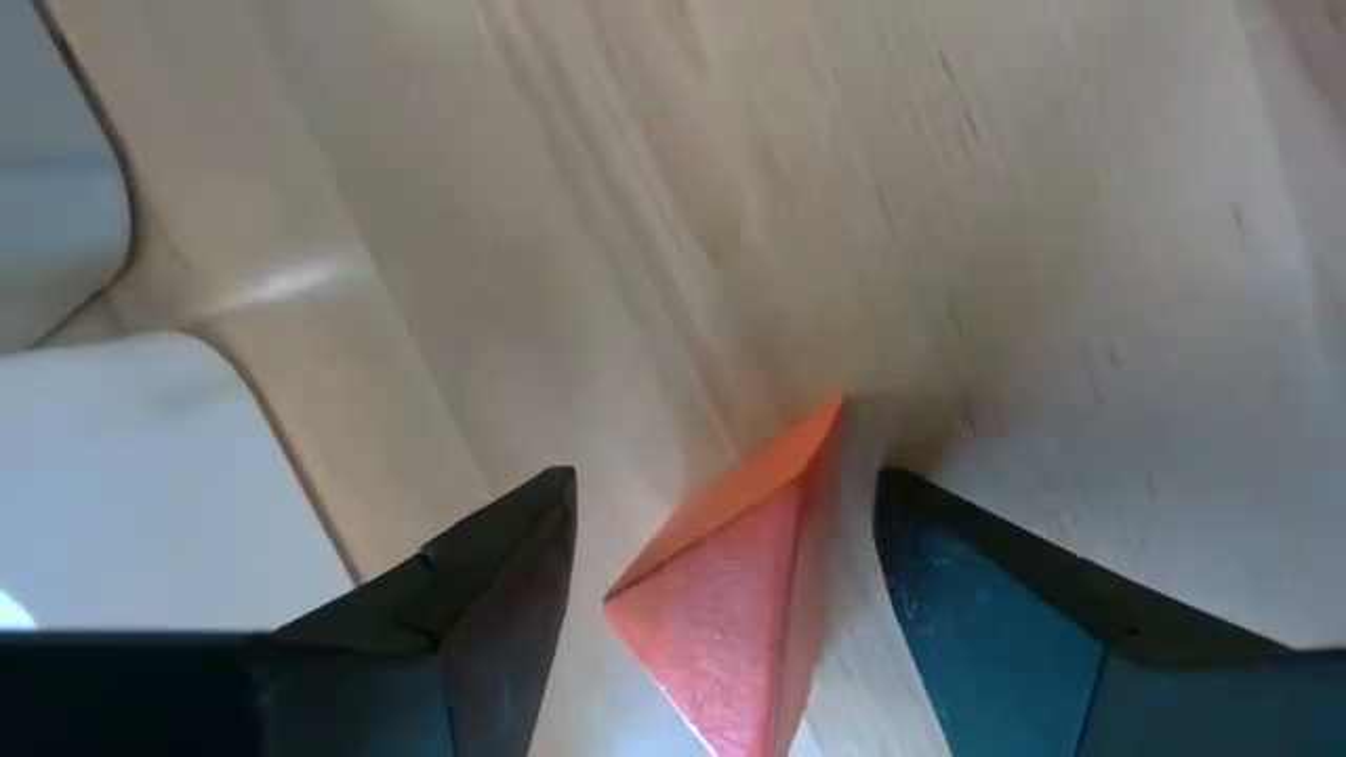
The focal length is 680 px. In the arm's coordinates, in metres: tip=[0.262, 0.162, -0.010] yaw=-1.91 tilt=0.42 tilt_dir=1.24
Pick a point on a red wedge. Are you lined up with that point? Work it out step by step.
Red wedge: pixel (726, 568)
Going straight down, the gripper lands at: (740, 503)
Gap right in the picture ≈ 0.008 m (as if seen from straight overhead; perspective puts the point's pixel left of the landing spot)
Gap up in the picture ≈ 0.009 m (as if seen from straight overhead; perspective puts the point's pixel below the landing spot)
Picture right, in the arm's axes = (cos(yaw), sin(yaw)) = (cos(-1.91), sin(-1.91)) = (-0.333, -0.943)
Picture up, in the arm's axes = (-sin(yaw), cos(yaw)) = (0.943, -0.333)
Move = gap right × picture right + gap up × picture up = 0.008 × (-0.333, -0.943) + 0.009 × (0.943, -0.333) = (0.006, -0.011) m
Target = tip + move = (0.262, 0.162) + (0.006, -0.011) = (0.268, 0.151) m
Length of the move = √(0.006² + (-0.011)²) = 0.013 m
Lined up (within 0.02 m)? 0.013 < 0.02, so yes
